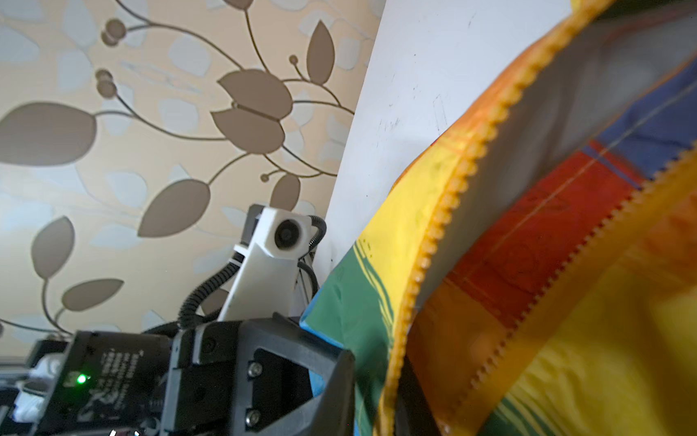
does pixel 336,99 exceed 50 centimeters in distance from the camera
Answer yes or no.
yes

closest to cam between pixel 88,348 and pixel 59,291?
Pixel 88,348 is nearer.

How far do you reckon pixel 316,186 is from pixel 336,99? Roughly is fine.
Just about 19 centimeters.

